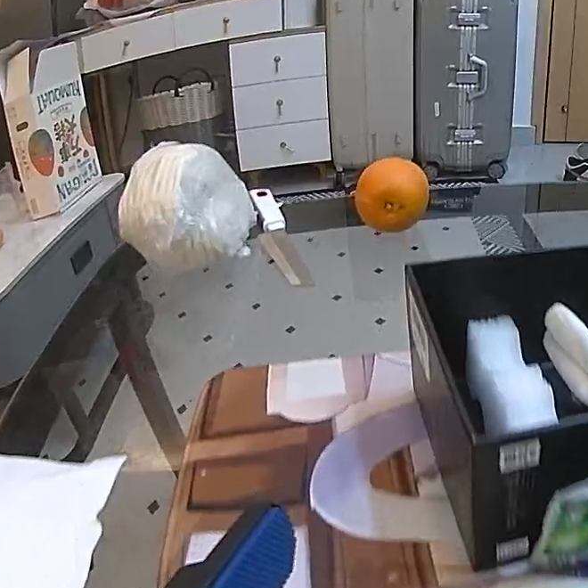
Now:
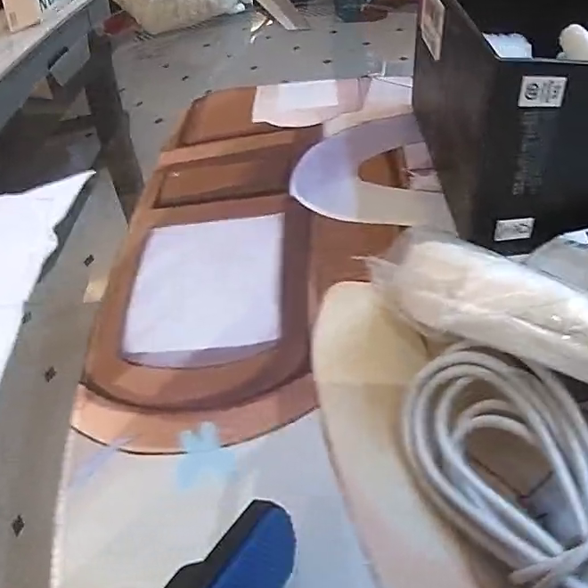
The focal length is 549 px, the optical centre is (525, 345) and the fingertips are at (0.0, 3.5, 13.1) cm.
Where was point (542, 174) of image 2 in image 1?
[530, 505]
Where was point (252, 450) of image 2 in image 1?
out of view
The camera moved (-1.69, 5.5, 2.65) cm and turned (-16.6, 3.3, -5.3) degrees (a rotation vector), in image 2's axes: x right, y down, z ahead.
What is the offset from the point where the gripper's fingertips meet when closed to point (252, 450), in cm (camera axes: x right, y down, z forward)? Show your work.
In image 1: out of view, so can't triangulate
Estimated depth ~ 13.1 cm
Right of the camera ~ -7.2 cm
Down from the camera ~ 2.8 cm
From the fingertips = (right, down, depth) - fingertips = (-7.2, 2.8, 13.1) - (0.0, 3.5, 13.1) = (-7.2, -0.7, 0.0) cm
Would the fingertips close on that exact spot? no
